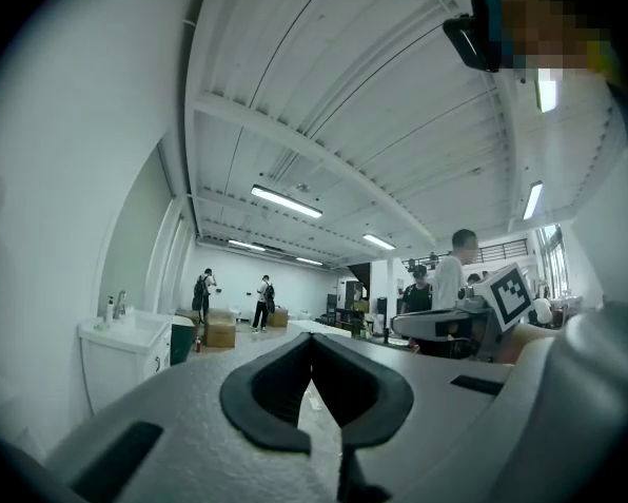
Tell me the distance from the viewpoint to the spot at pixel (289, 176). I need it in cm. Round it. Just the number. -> 229
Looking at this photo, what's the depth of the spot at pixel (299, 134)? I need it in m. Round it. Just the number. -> 1.53
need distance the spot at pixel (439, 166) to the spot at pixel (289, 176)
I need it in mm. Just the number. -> 2161
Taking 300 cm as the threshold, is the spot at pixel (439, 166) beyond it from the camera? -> No.
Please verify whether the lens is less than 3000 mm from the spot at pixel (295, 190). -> Yes.
